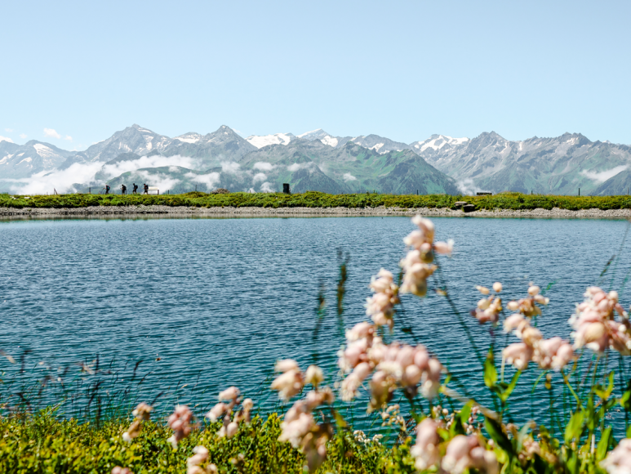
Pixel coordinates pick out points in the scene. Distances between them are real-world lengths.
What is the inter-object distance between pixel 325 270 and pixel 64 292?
20.0 m

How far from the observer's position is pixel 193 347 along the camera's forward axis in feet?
68.3

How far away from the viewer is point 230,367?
18.4 m

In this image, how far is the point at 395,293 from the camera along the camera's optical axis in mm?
4441

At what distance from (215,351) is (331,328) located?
5708mm

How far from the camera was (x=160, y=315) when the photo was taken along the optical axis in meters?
26.7

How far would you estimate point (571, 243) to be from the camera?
67.7m

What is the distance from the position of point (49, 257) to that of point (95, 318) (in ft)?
98.6

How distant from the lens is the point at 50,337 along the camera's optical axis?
22.4 metres

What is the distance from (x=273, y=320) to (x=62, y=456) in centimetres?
1805

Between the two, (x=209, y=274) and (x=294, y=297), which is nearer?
(x=294, y=297)

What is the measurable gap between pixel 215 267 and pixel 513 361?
41729mm

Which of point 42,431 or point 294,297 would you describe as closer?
point 42,431

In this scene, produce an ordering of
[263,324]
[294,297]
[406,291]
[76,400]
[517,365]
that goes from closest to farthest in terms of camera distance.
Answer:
[406,291] → [517,365] → [76,400] → [263,324] → [294,297]

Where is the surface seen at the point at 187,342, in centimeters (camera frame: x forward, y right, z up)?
(2165, -520, -427)

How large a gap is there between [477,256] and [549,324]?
30961 millimetres

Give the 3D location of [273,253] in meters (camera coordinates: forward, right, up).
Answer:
(57.07, -4.55, -1.81)

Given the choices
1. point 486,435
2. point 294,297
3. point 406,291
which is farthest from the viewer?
point 294,297

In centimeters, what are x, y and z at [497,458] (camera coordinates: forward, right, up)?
(511, 177, -214)

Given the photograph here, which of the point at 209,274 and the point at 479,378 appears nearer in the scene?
the point at 479,378

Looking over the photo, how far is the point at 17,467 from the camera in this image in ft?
23.9

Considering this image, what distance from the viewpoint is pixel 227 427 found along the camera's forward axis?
696 cm

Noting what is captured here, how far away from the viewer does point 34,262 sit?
4806 cm
